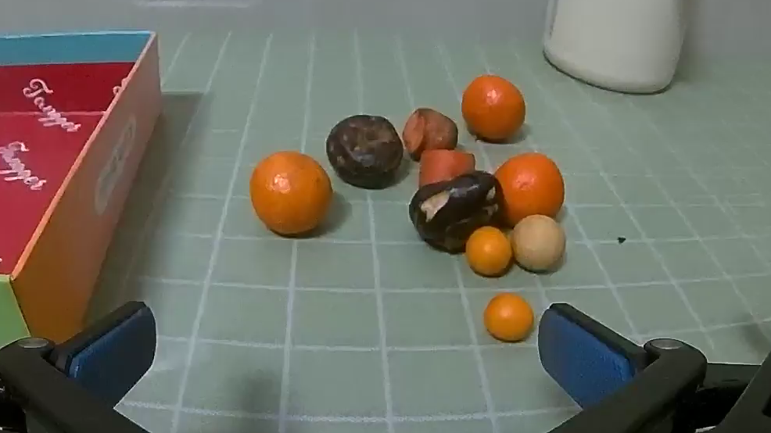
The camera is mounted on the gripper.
To push the beige ball-like fruit at [538, 239] off the nearer of the photo's left and right edges, which side of it do I poke, left or right?

left

Nudge the beige ball-like fruit at [538, 239] a little rightward in the picture: are the cracked dark fruit at [364, 144] and the beige ball-like fruit at [538, 239] then further apart or closer together?

further apart

